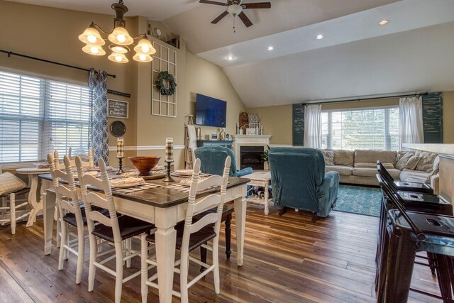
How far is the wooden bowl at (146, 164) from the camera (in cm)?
209.6
